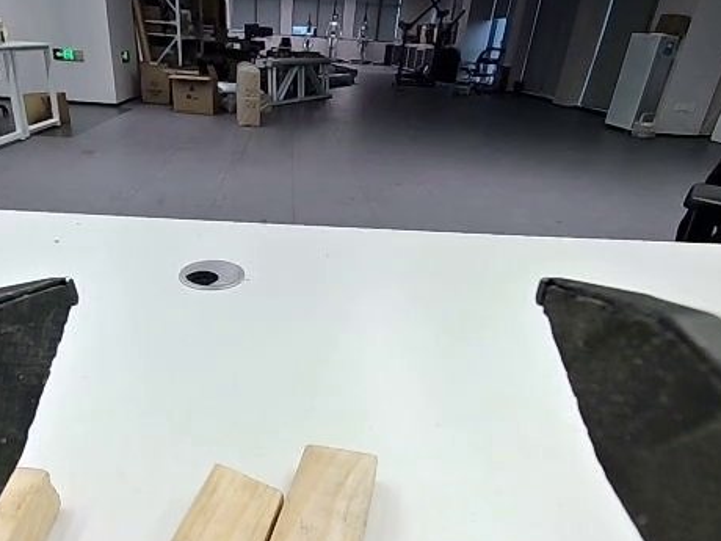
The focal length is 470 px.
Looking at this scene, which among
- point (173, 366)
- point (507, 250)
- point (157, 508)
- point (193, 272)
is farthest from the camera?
point (507, 250)

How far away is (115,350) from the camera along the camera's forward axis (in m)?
0.310

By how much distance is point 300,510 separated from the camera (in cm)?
20.3

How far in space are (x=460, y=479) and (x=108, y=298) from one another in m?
0.288

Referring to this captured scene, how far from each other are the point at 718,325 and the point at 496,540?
7.85 inches

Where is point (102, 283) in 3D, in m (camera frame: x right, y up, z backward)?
(-0.219, -0.011, -0.386)

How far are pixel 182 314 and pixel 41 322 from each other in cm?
29.1

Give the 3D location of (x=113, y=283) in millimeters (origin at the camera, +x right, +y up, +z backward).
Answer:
(-211, -11, -388)

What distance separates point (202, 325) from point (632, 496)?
317 millimetres

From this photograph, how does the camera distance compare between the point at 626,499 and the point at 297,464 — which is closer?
the point at 626,499

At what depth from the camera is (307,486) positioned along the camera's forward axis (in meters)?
0.214

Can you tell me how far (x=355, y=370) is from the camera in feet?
1.058

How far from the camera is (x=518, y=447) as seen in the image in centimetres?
28.2

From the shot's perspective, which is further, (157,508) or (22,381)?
(157,508)

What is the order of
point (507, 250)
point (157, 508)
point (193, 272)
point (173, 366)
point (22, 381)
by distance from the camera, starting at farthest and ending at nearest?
point (507, 250) → point (193, 272) → point (173, 366) → point (157, 508) → point (22, 381)

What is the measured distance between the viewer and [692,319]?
68mm

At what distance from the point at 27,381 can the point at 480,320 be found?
0.360m

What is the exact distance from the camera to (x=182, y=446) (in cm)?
24.9

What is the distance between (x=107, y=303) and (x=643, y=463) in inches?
14.81

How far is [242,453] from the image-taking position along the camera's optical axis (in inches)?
9.83

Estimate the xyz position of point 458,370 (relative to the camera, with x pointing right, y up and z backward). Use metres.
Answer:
(0.066, -0.069, -0.337)

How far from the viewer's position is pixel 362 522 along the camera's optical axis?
20.3 cm

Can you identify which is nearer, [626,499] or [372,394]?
[626,499]
